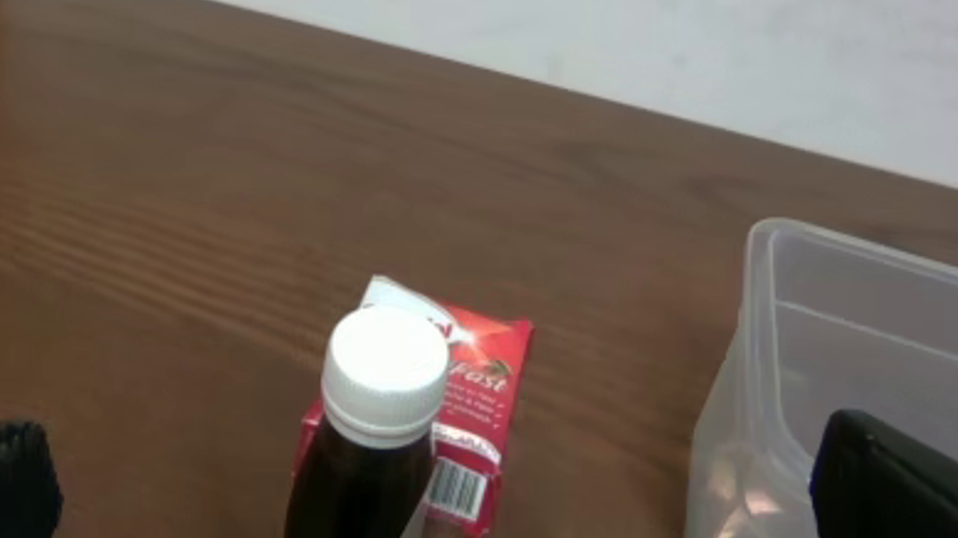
In this photo, is the gripper on the right or the left side of the dark bottle?
[A] right
[B] left
A
Judging by the camera view, is the white cap at (386, 371) farther away than 0.05 m from the gripper's fingertips, straight-line?
[A] No
[B] Yes
B
Image-space vertical direction of the white cap at (386, 371) relative to the dark bottle: up or down?
[A] up
[B] down
A
